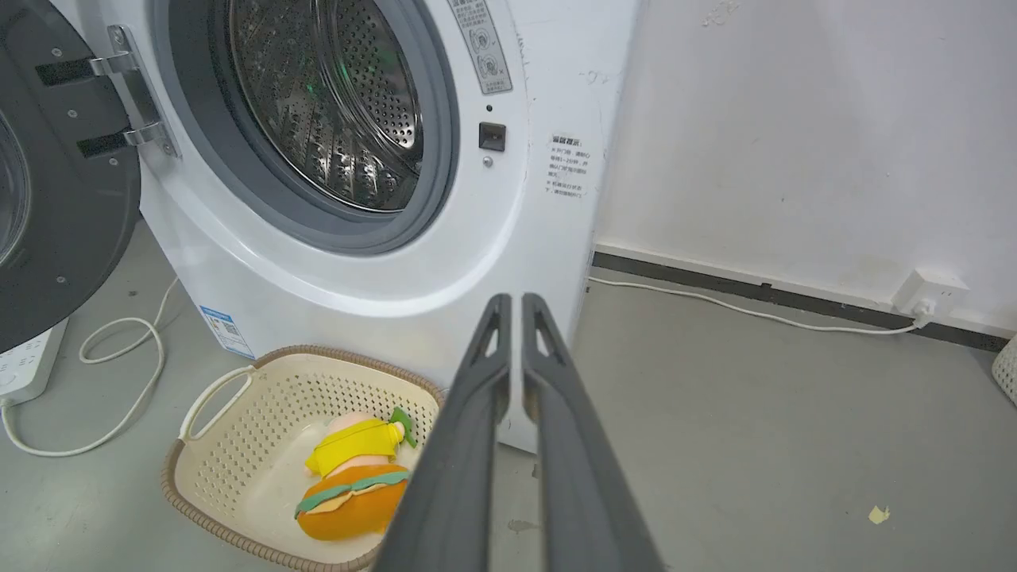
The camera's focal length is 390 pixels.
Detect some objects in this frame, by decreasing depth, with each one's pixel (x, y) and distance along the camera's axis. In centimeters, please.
- white power adapter: [926, 295]; 74.8 cm
- beige laundry basket: [241, 477]; 53.4 cm
- orange hamburger plush toy: [361, 488]; 47.0 cm
- white washing machine: [474, 271]; 41.1 cm

